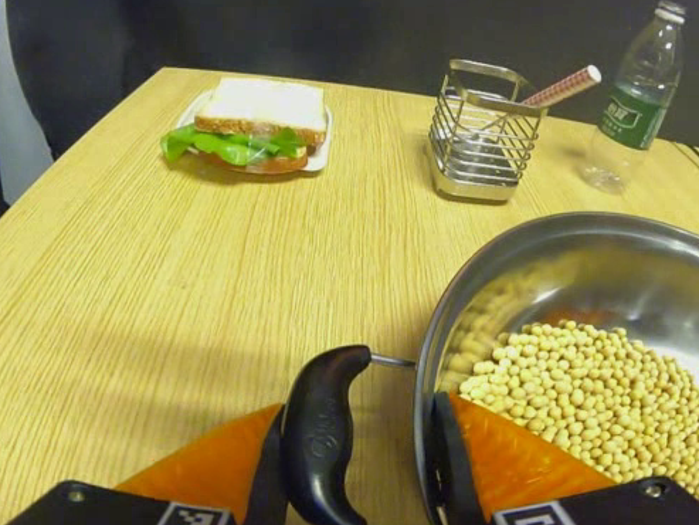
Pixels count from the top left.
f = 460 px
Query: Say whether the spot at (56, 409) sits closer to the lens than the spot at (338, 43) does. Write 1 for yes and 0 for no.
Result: 1
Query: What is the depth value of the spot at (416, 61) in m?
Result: 0.598
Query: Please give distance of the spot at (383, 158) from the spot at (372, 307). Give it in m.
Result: 0.198
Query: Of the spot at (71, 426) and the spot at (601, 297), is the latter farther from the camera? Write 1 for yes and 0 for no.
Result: 1
